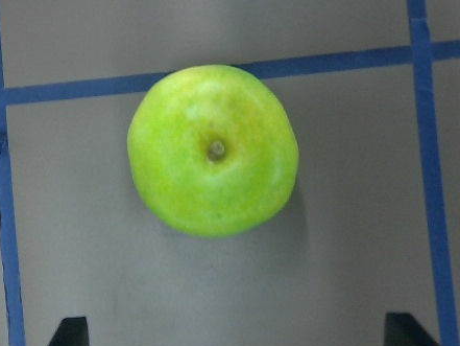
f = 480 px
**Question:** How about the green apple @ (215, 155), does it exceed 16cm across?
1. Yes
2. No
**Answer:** 2

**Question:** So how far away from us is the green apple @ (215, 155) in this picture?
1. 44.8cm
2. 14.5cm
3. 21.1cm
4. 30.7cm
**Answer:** 3

